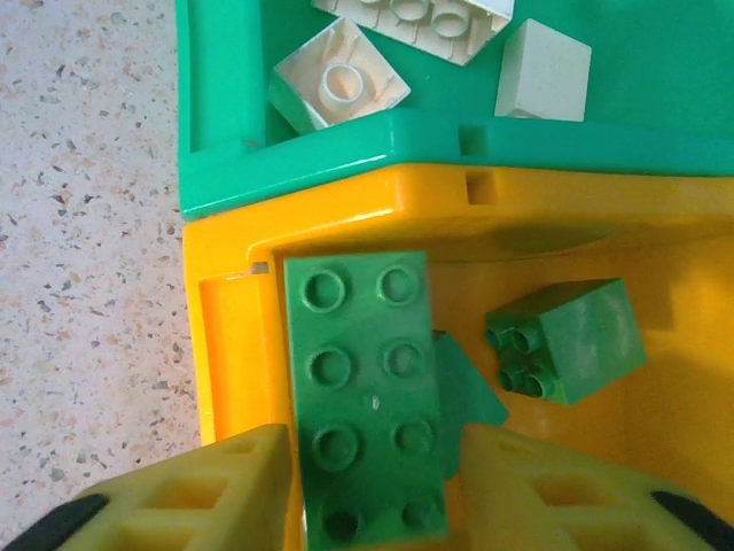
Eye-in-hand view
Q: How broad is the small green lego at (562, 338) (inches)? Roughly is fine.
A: 2 in
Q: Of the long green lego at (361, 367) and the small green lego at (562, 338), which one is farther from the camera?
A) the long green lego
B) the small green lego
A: B) the small green lego
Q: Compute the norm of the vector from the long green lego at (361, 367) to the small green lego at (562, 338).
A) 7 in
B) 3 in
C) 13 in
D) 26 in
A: B) 3 in
